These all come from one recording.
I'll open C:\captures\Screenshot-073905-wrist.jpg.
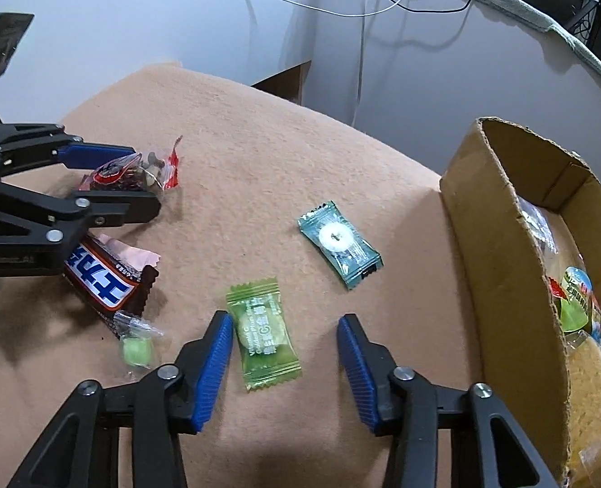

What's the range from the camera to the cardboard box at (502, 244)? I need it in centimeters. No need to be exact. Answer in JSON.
{"estimate_cm": 10}
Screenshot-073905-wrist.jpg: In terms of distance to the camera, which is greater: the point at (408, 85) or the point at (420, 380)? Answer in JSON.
{"estimate": "point at (408, 85)"}
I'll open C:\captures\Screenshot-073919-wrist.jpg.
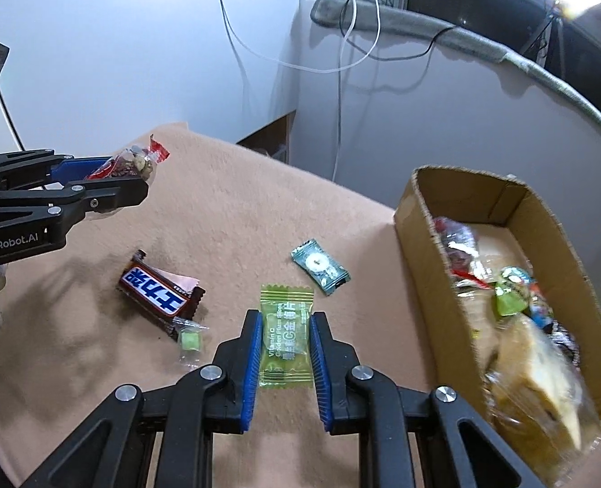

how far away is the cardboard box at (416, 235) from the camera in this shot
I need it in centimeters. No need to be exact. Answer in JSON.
{"estimate_cm": 20}
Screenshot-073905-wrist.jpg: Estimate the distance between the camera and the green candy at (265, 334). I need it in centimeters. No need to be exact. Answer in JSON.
{"estimate_cm": 12}
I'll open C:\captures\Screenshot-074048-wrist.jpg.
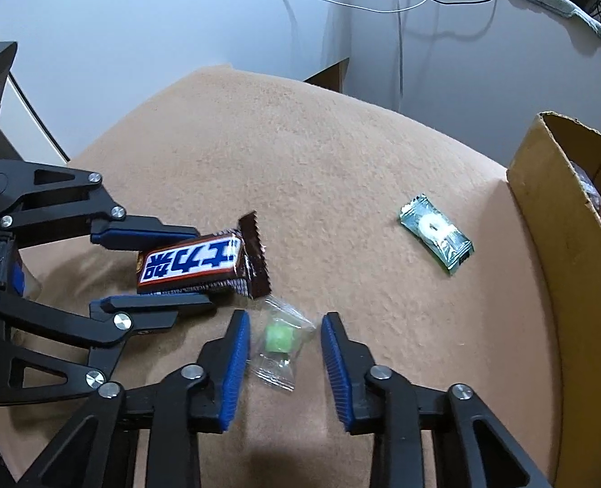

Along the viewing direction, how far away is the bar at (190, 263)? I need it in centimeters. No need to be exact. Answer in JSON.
{"estimate_cm": 12}
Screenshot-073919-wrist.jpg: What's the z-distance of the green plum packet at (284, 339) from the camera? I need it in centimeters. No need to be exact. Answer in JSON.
{"estimate_cm": 11}
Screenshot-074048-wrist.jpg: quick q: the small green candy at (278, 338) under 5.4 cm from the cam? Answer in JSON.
{"estimate": false}
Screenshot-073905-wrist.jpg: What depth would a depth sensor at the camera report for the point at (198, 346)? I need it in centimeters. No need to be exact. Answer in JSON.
{"estimate_cm": 9}
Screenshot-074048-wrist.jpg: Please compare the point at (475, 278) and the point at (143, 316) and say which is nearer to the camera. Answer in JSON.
{"estimate": "point at (143, 316)"}
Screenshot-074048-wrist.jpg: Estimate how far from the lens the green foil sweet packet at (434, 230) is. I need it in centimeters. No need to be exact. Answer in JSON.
{"estimate_cm": 14}
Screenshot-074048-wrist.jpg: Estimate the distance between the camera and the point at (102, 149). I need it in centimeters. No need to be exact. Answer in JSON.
{"estimate_cm": 23}
